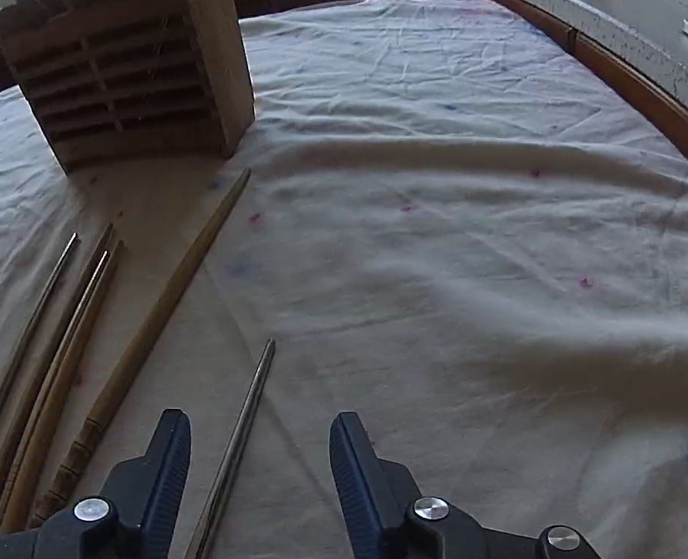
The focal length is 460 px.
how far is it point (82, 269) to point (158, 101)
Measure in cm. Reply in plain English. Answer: Around 11.3cm, point to point.
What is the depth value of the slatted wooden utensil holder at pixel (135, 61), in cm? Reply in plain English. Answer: Roughly 22.5cm.
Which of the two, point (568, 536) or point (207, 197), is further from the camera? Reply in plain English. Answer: Point (207, 197).
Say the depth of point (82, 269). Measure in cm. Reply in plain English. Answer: It's roughly 20.8cm from the lens.
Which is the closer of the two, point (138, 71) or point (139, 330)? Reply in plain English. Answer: It looks like point (139, 330) is nearer.
